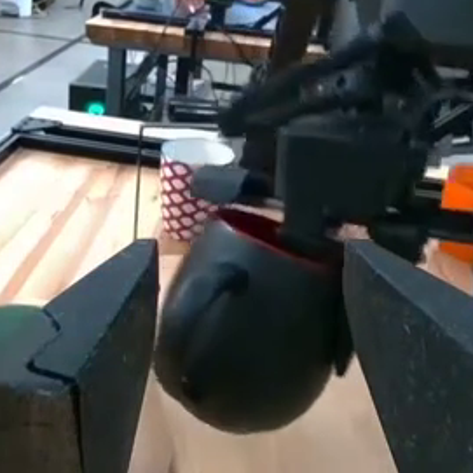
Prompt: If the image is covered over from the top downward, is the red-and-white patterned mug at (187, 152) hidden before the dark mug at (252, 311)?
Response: Yes

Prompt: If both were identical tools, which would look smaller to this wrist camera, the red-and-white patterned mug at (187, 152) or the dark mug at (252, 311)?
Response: The red-and-white patterned mug

